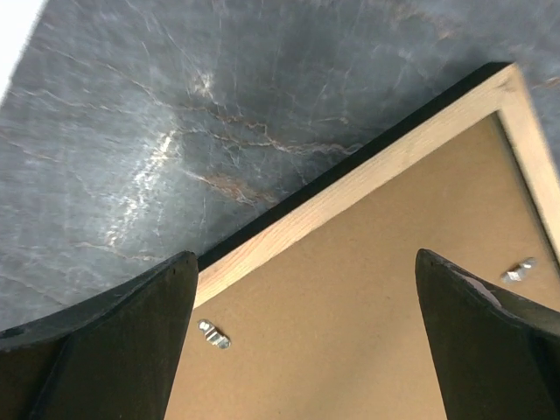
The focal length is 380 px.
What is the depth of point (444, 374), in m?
0.117
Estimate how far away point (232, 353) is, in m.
0.224
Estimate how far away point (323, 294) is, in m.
0.218
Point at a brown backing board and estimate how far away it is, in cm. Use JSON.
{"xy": [325, 359], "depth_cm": 23.5}
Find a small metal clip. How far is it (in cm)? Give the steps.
Location: (217, 339)
Edge pixels: (198, 322), (227, 348)
Apparent size = √((227 - 198)² + (348 - 322)²) = 39 px
Actual size ≈ 2.3 cm
Depth = focal length · actual size / apparent size = 380 · 2.3 / 39 = 22.4 cm
